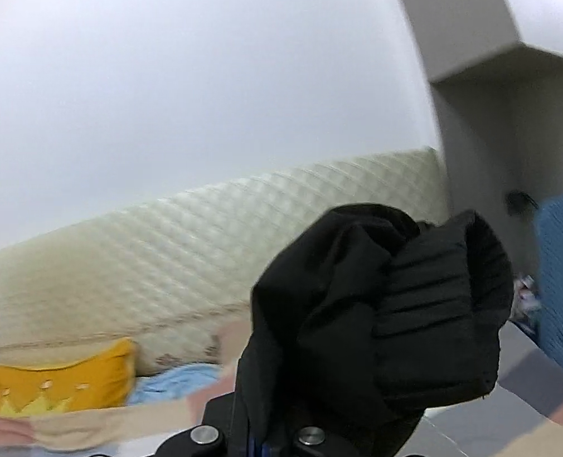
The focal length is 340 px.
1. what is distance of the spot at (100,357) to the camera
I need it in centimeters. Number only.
84.2
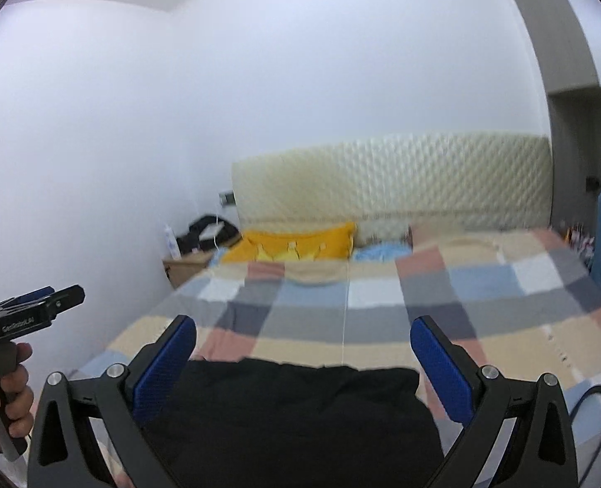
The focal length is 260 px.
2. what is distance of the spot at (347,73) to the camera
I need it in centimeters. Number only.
104.0
